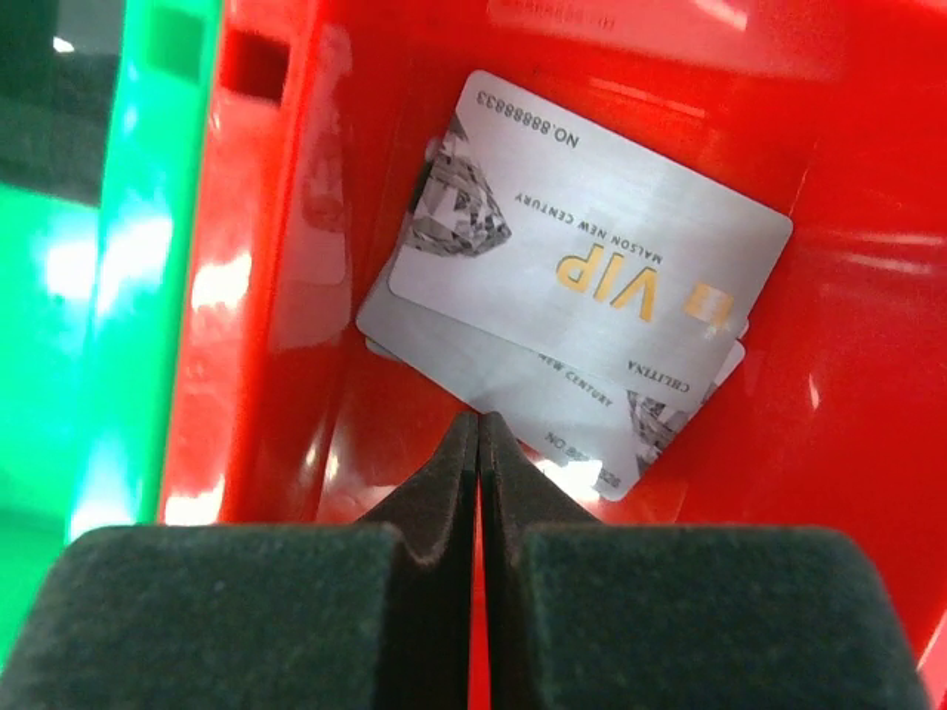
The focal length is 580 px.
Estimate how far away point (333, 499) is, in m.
0.156
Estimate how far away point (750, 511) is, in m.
0.140
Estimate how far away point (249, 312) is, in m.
0.068
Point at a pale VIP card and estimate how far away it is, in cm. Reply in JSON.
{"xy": [564, 240], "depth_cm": 13.7}
